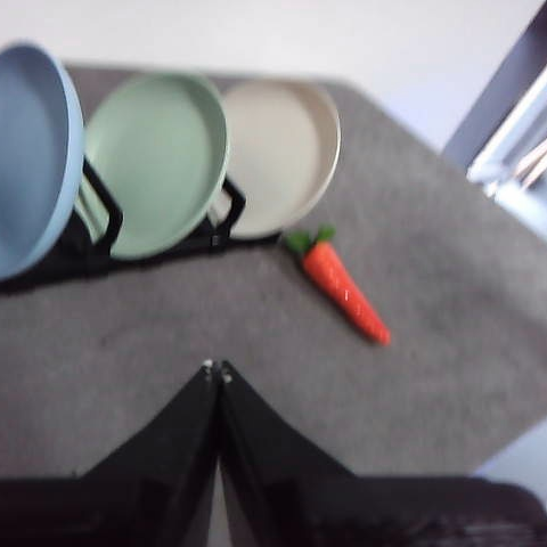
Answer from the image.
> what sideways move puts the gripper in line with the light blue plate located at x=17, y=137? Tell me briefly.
0.172 m left, roughly.
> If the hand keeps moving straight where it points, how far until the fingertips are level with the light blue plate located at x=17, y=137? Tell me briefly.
0.346 m from the fingertips.
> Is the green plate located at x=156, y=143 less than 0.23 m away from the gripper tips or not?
Nope.
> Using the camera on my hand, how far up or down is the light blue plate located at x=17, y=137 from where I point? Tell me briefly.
About 0.026 m up.
